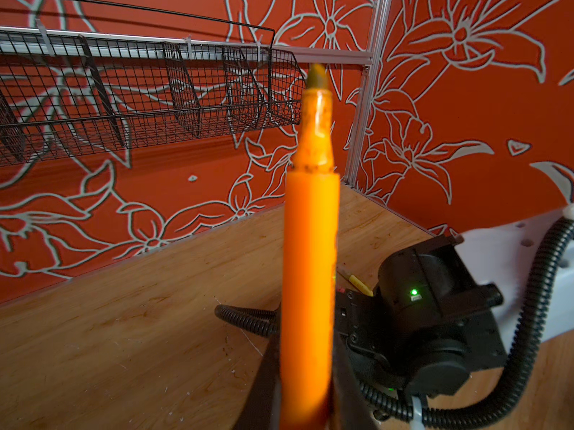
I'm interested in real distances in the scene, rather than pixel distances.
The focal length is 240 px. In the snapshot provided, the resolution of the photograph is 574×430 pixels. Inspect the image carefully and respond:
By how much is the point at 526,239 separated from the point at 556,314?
0.042 metres

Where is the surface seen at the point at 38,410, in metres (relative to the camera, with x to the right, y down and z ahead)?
(-0.327, 0.241, 0.347)

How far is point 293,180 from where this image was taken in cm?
6.0

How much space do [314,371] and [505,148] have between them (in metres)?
0.722

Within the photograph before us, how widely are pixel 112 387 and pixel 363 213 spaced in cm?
66.4

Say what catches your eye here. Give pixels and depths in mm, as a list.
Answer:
- orange pen (309, 261): 61 mm

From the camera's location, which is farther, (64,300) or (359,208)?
(359,208)

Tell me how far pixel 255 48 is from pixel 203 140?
21.9 centimetres

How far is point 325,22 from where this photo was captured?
1.965ft

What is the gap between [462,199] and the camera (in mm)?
649

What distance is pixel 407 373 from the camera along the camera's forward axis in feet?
0.520

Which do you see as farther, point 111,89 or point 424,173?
point 424,173

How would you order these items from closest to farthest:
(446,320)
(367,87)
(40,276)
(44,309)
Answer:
(446,320) → (44,309) → (40,276) → (367,87)

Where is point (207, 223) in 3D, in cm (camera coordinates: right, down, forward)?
(-21.5, 2.0, 67.6)

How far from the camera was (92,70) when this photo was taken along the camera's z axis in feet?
1.249

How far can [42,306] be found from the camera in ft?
1.531

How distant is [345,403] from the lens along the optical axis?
0.221 feet

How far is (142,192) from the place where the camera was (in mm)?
545
